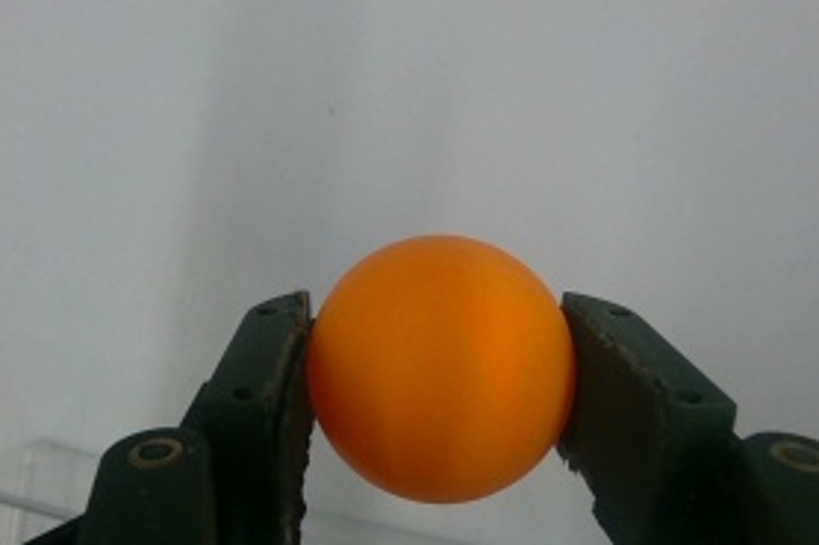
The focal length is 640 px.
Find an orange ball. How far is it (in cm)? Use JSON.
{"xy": [437, 354], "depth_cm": 7.6}
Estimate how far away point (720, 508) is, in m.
0.07
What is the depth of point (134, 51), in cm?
30.7
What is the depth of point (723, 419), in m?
0.07
